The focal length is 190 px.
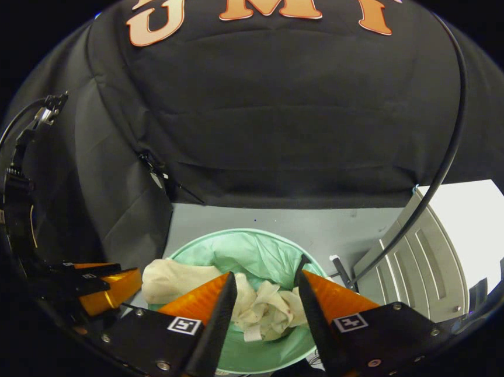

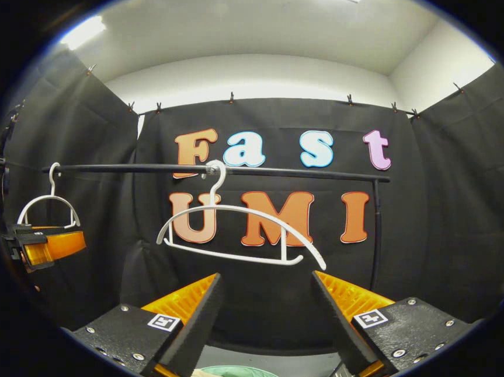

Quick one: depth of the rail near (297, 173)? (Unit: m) 0.392 metres
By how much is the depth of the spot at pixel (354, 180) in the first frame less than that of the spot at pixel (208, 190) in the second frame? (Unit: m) 0.197 metres
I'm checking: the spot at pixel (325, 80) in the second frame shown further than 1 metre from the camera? yes
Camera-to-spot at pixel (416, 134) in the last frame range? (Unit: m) 0.946 metres
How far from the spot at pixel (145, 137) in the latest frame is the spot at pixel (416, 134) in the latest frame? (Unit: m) 2.068 metres
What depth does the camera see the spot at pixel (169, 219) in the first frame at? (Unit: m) 1.082 metres
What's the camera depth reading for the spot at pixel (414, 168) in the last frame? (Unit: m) 0.893 metres
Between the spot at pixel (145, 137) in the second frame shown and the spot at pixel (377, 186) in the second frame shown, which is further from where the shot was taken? the spot at pixel (145, 137) in the second frame shown
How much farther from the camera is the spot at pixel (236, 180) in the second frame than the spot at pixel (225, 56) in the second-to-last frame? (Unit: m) 0.530 metres
